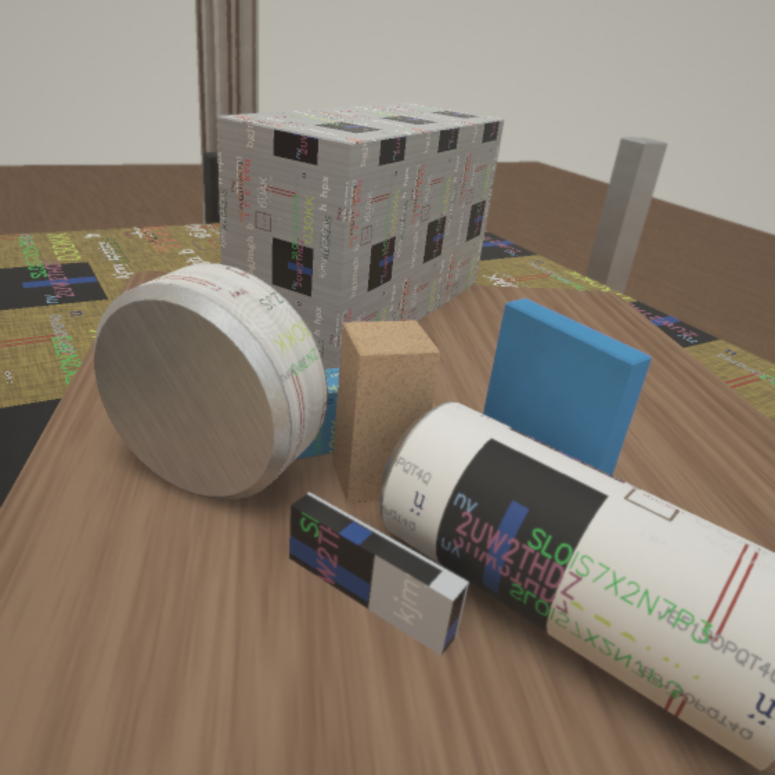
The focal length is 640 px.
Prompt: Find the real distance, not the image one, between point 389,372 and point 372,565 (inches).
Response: 2.6 inches

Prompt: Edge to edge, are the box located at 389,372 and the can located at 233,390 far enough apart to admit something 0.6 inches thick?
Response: no

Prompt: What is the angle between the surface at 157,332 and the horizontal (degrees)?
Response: 90 deg

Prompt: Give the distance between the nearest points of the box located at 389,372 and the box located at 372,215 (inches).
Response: 3.0 inches

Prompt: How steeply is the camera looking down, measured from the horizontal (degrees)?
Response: 29 deg

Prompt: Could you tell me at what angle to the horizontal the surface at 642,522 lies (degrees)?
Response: 13 deg

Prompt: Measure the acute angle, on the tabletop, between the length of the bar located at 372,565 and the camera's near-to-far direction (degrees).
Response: 58 deg

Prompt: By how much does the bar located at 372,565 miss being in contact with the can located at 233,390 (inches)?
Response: 0.5 inches

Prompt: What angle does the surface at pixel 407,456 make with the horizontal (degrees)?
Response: 49 deg

